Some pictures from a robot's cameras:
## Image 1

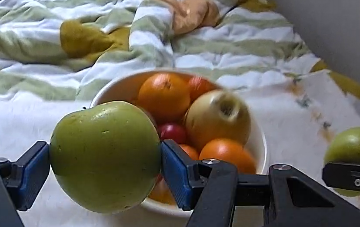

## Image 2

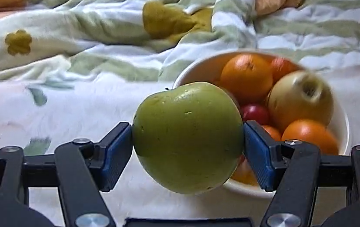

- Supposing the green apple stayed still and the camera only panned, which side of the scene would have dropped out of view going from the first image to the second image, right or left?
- right
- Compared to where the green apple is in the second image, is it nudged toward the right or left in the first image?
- left
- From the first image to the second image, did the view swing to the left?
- yes
